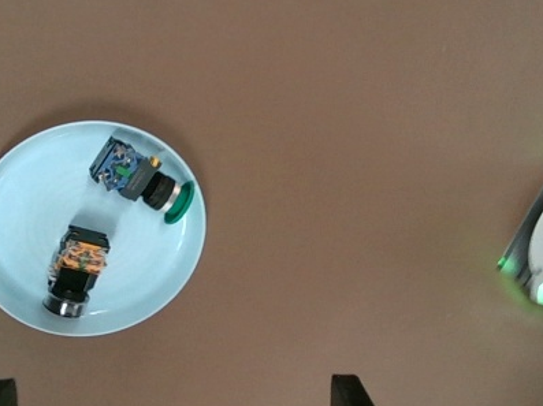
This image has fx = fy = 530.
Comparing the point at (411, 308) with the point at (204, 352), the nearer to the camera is the point at (204, 352).
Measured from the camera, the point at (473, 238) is sixty centimetres away.
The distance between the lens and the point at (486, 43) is fifty-two centimetres.
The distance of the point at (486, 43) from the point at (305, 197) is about twenty-three centimetres.
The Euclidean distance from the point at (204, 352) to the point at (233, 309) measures five centimetres.
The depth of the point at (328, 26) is forty-five centimetres.
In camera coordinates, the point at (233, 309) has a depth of fifty-one centimetres.
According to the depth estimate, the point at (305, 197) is fifty centimetres from the camera.
